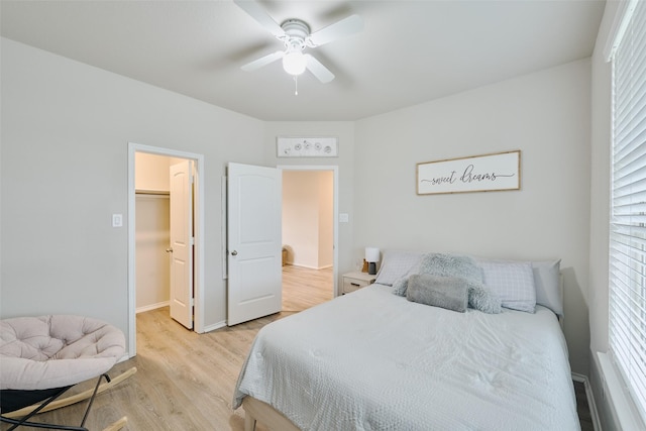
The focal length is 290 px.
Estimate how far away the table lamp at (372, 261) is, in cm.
347.9
